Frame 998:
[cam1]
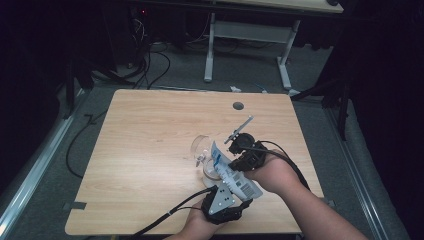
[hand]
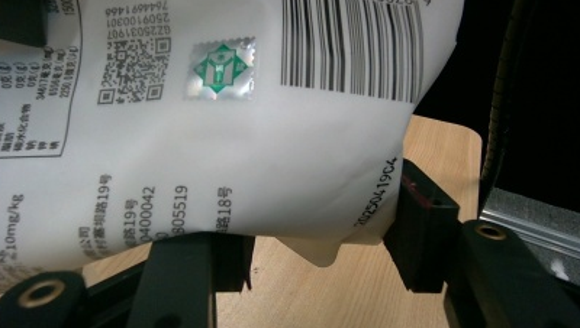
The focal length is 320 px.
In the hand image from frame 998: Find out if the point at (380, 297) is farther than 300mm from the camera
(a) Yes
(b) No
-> (b) No
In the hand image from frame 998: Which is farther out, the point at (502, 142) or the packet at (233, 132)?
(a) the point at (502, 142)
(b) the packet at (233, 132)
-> (a) the point at (502, 142)
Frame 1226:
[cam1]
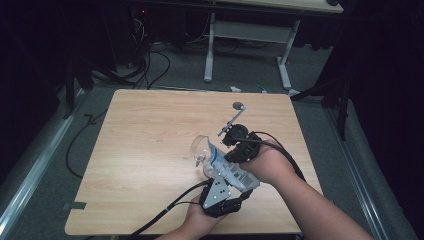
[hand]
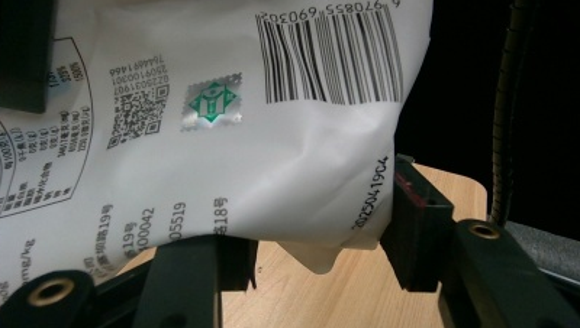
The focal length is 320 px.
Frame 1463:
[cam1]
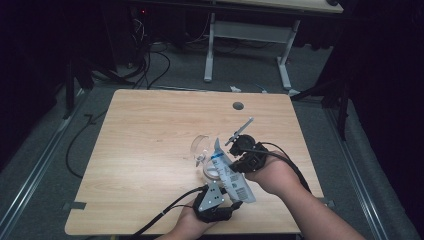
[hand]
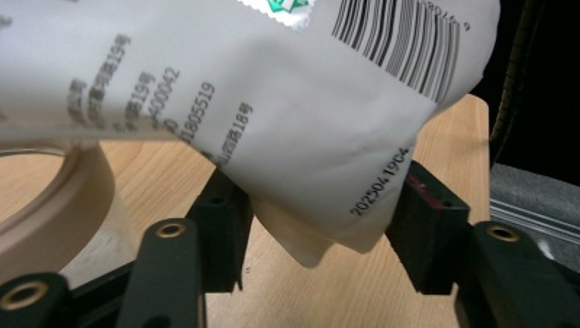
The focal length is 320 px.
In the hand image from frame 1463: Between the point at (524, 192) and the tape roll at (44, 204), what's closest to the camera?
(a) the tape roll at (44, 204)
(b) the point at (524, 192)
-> (a) the tape roll at (44, 204)
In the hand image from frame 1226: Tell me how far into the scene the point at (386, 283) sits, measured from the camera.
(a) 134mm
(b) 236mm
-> (b) 236mm
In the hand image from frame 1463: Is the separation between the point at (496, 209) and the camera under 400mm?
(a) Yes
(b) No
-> (b) No
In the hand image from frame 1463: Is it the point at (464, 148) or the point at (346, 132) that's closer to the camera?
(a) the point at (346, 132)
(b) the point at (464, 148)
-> (a) the point at (346, 132)
